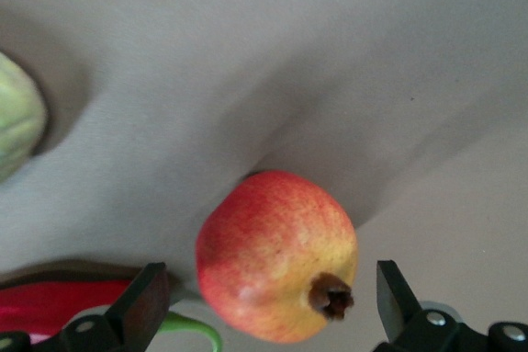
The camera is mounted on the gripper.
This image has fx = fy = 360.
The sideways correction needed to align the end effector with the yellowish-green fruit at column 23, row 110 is 0.113 m left.
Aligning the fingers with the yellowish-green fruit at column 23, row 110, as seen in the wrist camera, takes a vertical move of 0.073 m up.
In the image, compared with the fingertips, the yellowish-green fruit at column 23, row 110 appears higher.
